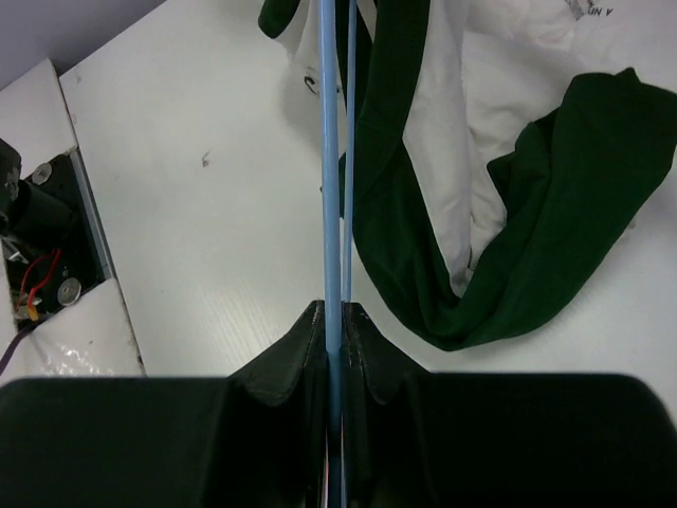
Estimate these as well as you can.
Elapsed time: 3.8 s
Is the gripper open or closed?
The gripper is closed, or very nearly so.
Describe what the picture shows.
Black gripper fingers with a thin light blue strip running up between them are seen above a white surface, with a white garment with dark green parts lying on it and some exposed electronics with wires at the left.
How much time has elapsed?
The elapsed time is 3.8 s.
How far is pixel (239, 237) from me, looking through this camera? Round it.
~16 inches.
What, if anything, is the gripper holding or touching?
Apparently a thin light blue strip
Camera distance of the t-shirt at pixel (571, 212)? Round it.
~11 inches.
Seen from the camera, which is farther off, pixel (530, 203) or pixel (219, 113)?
Pixel (219, 113).
